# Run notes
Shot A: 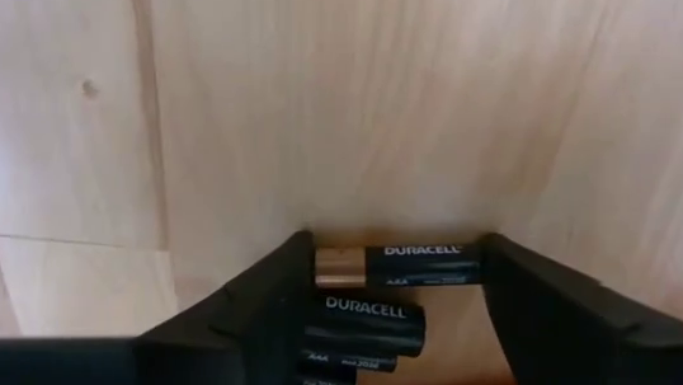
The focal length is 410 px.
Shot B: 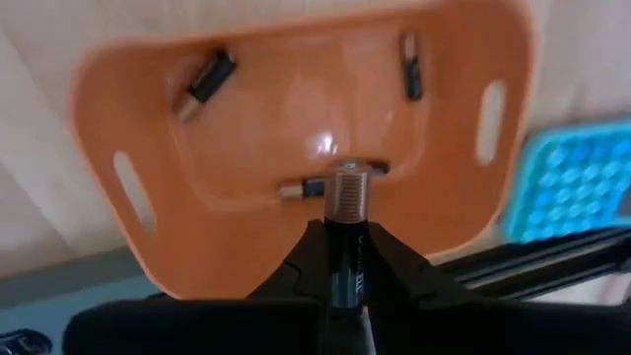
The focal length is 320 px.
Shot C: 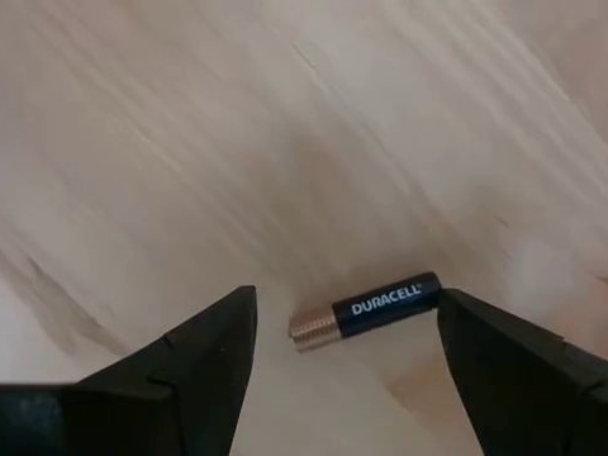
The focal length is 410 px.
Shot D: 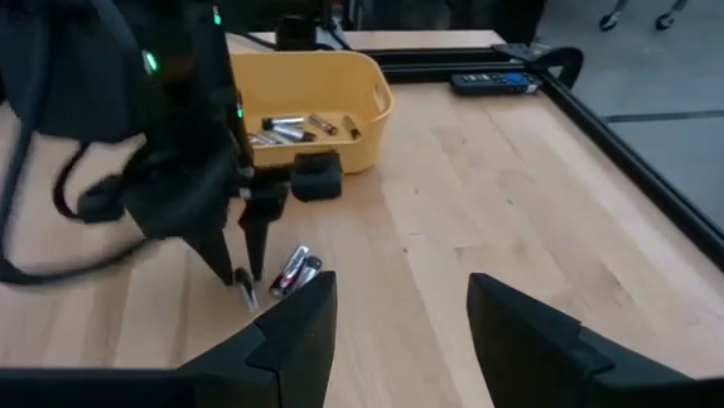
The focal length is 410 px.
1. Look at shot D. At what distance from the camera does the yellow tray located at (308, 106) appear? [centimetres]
51.4 centimeters
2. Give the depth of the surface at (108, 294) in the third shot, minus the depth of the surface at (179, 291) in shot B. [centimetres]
-6.4 centimeters
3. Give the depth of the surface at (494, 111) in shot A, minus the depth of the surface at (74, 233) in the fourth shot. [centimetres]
-27.7 centimeters
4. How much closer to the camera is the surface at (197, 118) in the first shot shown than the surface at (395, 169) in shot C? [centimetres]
2.0 centimeters
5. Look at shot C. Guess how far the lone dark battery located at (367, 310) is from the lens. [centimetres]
11.1 centimeters
